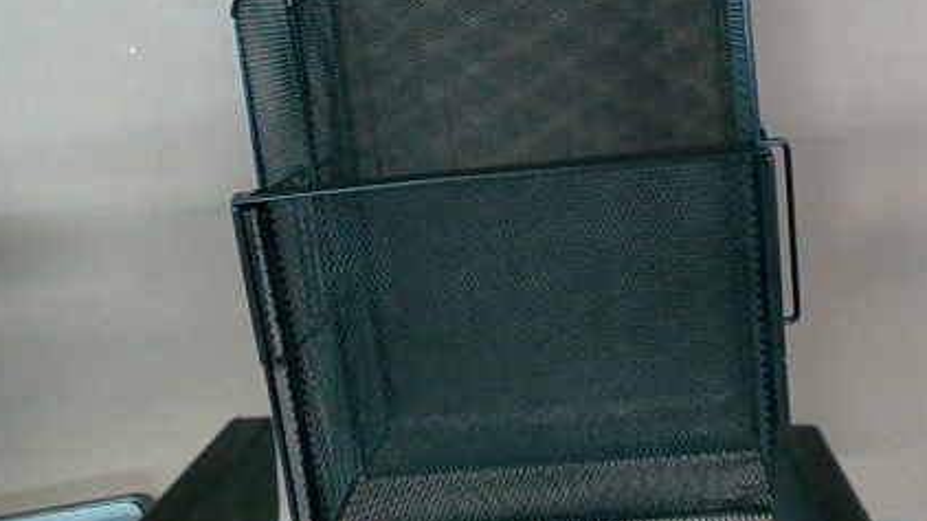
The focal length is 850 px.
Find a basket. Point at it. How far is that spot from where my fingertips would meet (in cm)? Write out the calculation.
Where the fingertips would meet: pixel (533, 445), depth ≈ 16.4 cm
Basket: pixel (508, 231), depth ≈ 54.2 cm
Forward = object depth - fingertip depth = 54.2 - 16.4 = 37.8 cm
Right of the fingertips ≈ -4.1 cm
Down from the fingertips ≈ 0.2 cm
Total distance = sqrt(forward^2 + right^2 + down^2) = sqrt(37.8^2 + (-4.1)^2 + 0.2^2) = 38.0 cm
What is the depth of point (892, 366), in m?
0.556
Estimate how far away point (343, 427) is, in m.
0.484
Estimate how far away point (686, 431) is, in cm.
54.4
